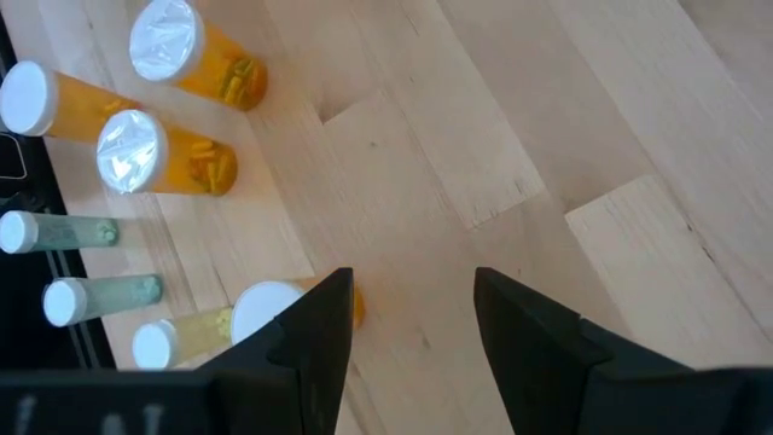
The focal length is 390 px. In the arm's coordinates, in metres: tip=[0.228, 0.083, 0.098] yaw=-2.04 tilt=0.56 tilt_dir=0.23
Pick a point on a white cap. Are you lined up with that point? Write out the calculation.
White cap: at (30, 88)
Where the gripper would land: (480, 265)
Gap right in the picture ≈ -0.252 m
Gap up in the picture ≈ 0.103 m
Picture right, in the arm's axes = (cos(yaw), sin(yaw)) = (cos(-2.04), sin(-2.04)) = (-0.452, -0.892)
Picture up, in the arm's axes = (-sin(yaw), cos(yaw)) = (0.892, -0.452)
Move = gap right × picture right + gap up × picture up = -0.252 × (-0.452, -0.892) + 0.103 × (0.892, -0.452) = (0.206, 0.178) m
Goal = tip + move = (0.228, 0.083) + (0.206, 0.178) = (0.434, 0.261) m
Length of the move = √(0.206² + 0.178²) = 0.272 m
Lined up (within 0.02 m)? 0.272 ≥ 0.02, so no
